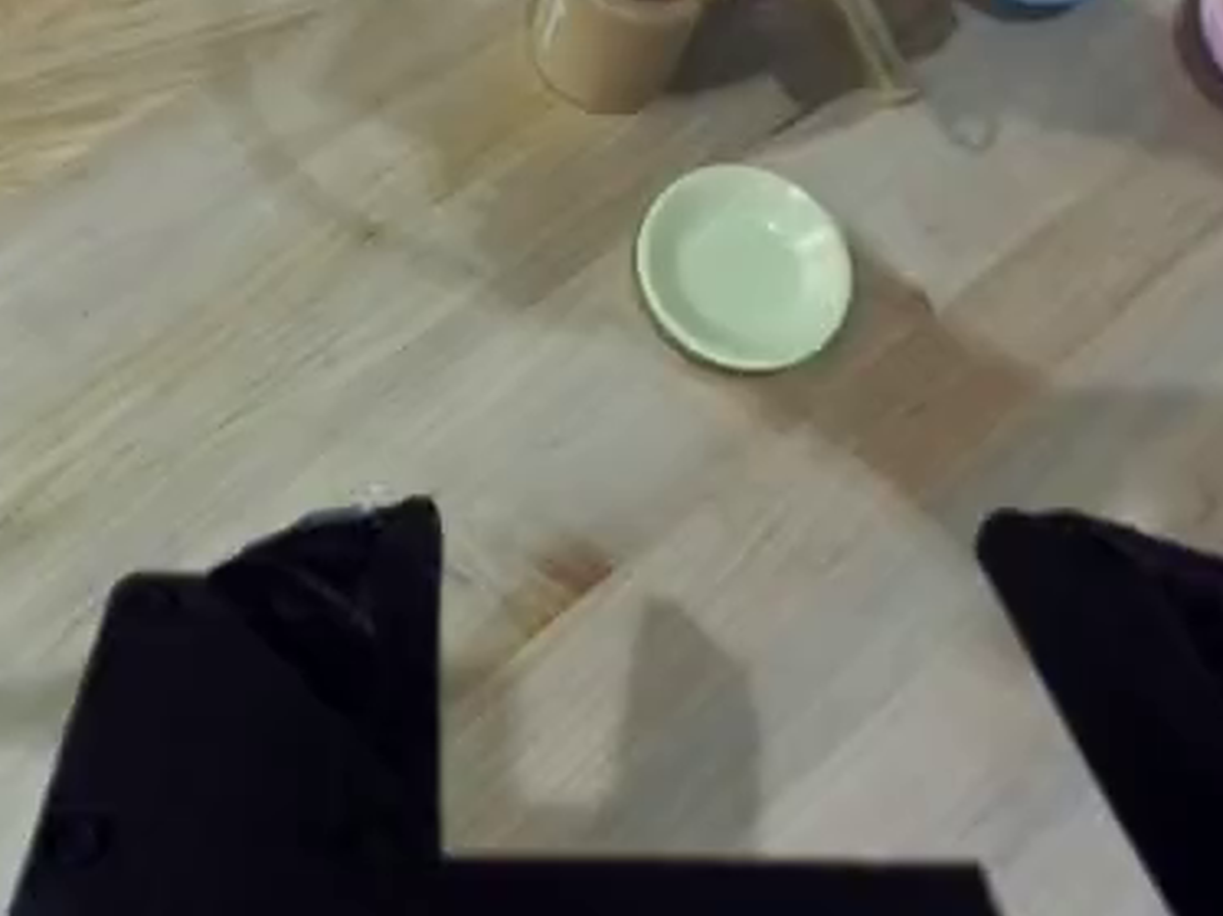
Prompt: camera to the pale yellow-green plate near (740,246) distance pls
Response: 436 mm

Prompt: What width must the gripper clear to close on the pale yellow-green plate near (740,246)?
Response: 79 mm

